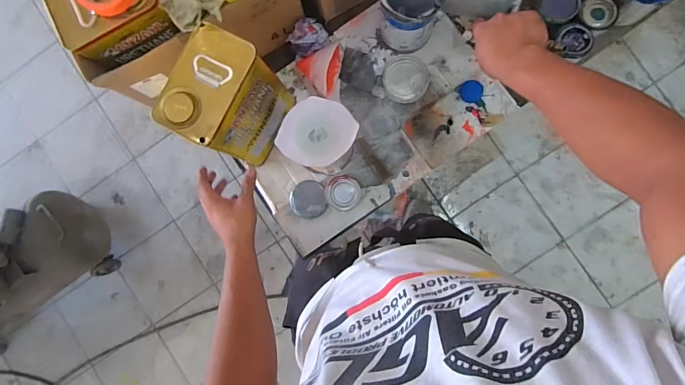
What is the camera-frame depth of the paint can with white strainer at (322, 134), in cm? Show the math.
Opposite edges: (283, 119), (352, 146)
True size parallel to the image plane ≈ 13.6 cm
Apparent size = √((352 - 283)² + (146 - 119)²) = 74 px
Focal length ≈ 380 px
Distance = focal length × true size / apparent size = 380 × 13.6 / 74 = 69.8 cm
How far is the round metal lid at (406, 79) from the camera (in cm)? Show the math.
Opposite edges: (405, 54), (405, 103)
True size parallel to the image plane ≈ 10.1 cm
Apparent size = 103 - 54 = 49 px
Distance = focal length × true size / apparent size = 380 × 10.1 / 49 = 78.3 cm
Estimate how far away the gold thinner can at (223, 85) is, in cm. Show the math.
Opposite edges: (172, 68), (281, 122)
True size parallel to the image plane ≈ 21.2 cm
Apparent size = √((281 - 172)² + (122 - 68)²) = 122 px
Distance = focal length × true size / apparent size = 380 × 21.2 / 122 = 66.0 cm
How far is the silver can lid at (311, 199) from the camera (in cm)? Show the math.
Opposite edges: (289, 202), (328, 203)
True size parallel to the image plane ≈ 8.0 cm
Apparent size = √((328 - 289)² + (203 - 202)²) = 39 px
Distance = focal length × true size / apparent size = 380 × 8.0 / 39 = 77.9 cm
